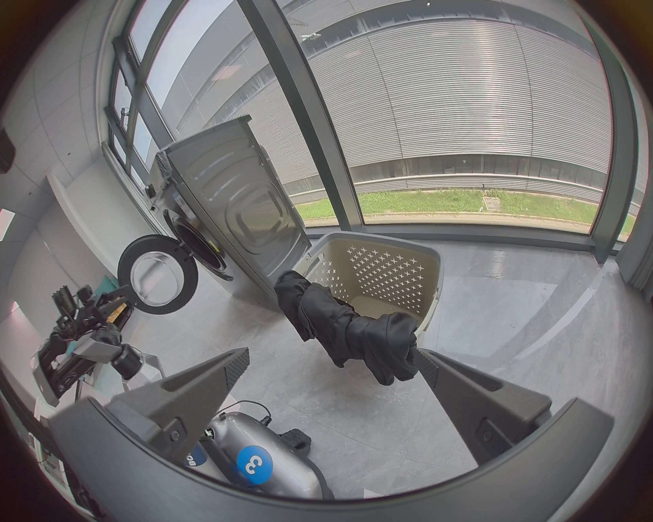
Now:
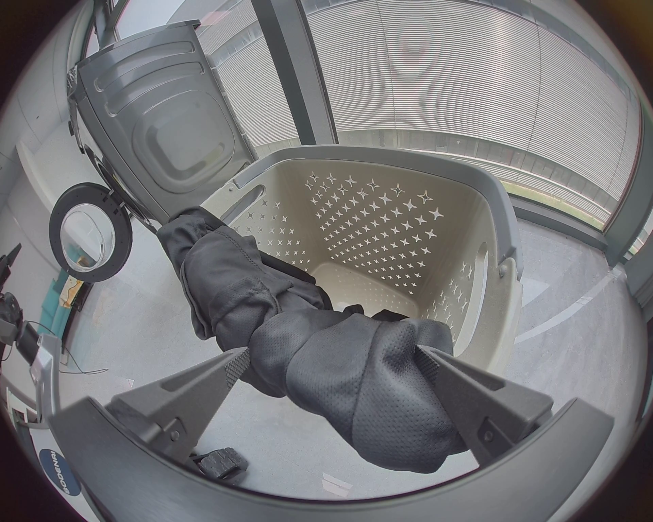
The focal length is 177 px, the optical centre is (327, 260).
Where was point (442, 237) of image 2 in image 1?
[427, 278]
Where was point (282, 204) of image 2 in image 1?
[332, 263]
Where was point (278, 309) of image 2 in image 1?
[355, 316]
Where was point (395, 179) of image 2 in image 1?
[398, 252]
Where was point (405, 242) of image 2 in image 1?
[407, 281]
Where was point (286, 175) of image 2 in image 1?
[335, 247]
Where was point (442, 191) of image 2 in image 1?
[421, 258]
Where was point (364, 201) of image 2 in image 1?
[382, 261]
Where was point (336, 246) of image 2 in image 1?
[366, 285]
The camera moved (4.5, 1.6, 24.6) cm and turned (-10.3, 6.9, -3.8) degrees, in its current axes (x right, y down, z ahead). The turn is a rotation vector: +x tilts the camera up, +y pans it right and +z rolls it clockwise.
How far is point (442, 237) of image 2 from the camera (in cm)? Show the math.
In image 1: (427, 278)
Lens distortion: too large to triangulate
Depth by eye ~ 22.2 cm
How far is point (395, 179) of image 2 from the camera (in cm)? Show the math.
In image 1: (398, 252)
Lens distortion: too large to triangulate
Depth by eye ~ 21.4 cm
